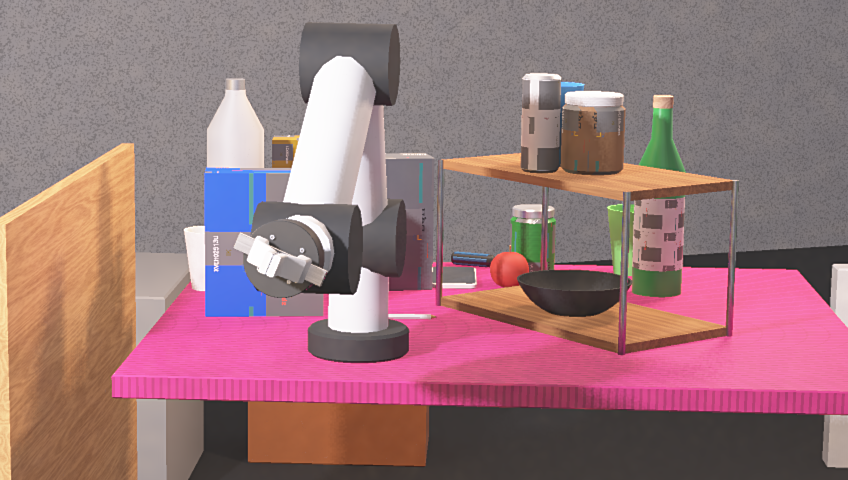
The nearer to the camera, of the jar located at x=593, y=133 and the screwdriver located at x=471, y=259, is the jar.
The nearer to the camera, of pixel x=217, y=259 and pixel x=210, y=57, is pixel x=217, y=259.
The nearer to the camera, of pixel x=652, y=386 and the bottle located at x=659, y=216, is pixel x=652, y=386.
